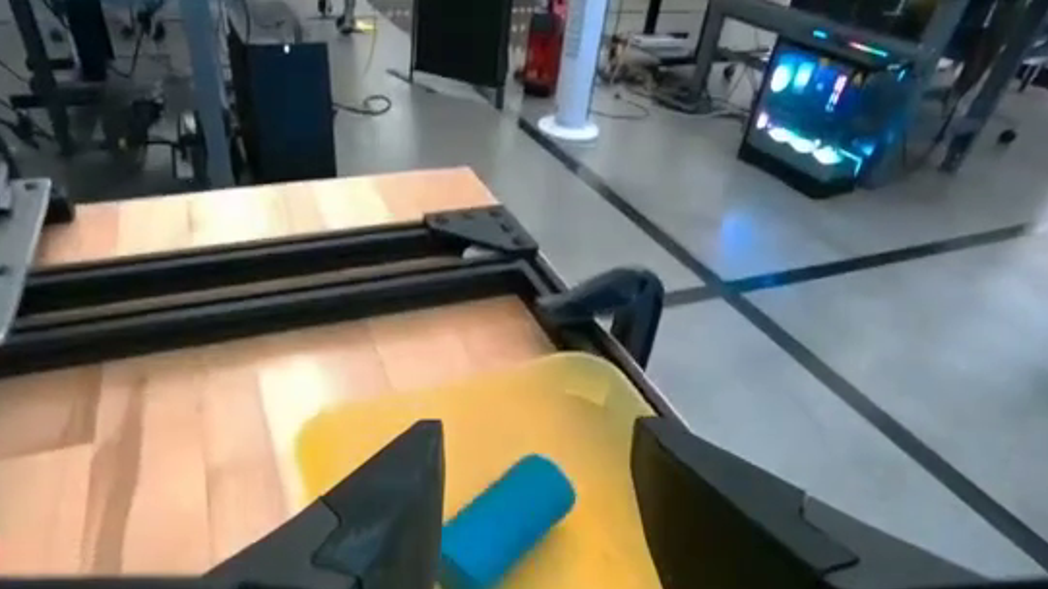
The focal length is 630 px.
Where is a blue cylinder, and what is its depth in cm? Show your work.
Location: (506, 526)
Opposite edges: (474, 498), (527, 557)
Span in pixels = sqrt((527 - 474)^2 + (557 - 498)^2) = 79 px
Actual span: about 3.0 cm
Distance = focal length * actual span / span in pixels = 630 * 3.0 / 79 = 23.9 cm
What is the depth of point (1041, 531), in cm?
132.0
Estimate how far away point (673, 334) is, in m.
1.793
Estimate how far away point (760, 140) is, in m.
2.778
